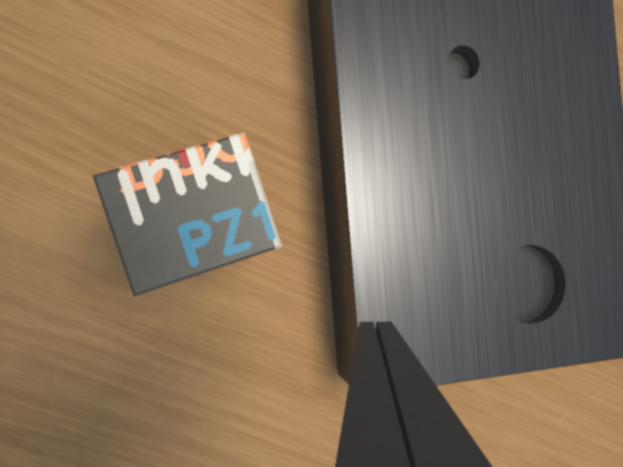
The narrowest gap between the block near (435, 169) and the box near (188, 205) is 3 cm.
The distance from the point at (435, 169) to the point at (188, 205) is 10 cm.
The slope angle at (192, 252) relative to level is 0°.
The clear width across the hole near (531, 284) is 3 cm.
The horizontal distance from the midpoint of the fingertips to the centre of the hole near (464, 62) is 11 cm.
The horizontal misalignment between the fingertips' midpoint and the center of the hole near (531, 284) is 10 cm.
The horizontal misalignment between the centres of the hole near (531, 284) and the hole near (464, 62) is 9 cm.
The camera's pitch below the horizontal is 78°.
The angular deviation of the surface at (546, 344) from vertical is 90°.
